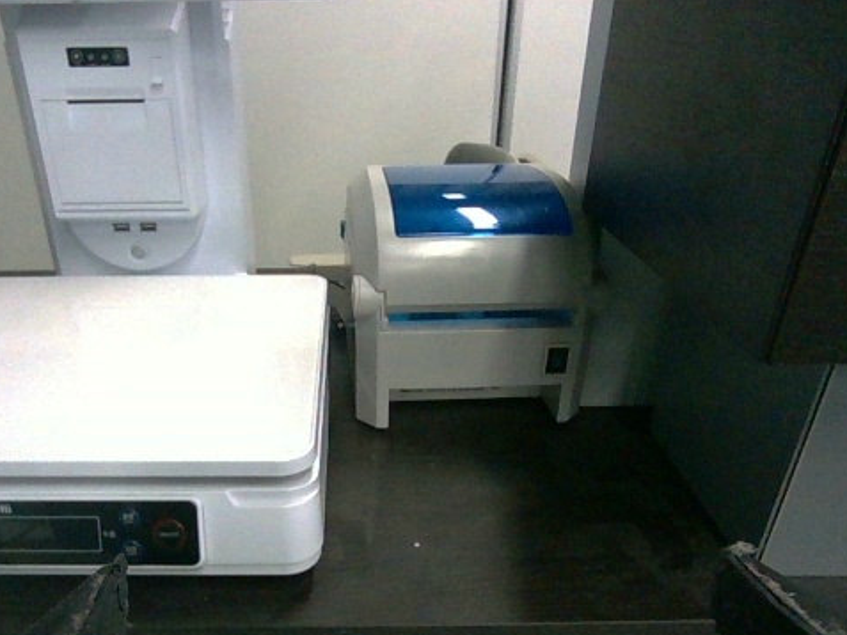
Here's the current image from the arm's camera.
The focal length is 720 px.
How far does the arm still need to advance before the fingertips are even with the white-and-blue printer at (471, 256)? Approximately 16.0 in.
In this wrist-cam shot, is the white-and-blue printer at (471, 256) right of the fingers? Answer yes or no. Yes.
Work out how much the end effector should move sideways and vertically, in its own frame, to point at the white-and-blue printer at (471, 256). 2.8 in right; 3.1 in down.
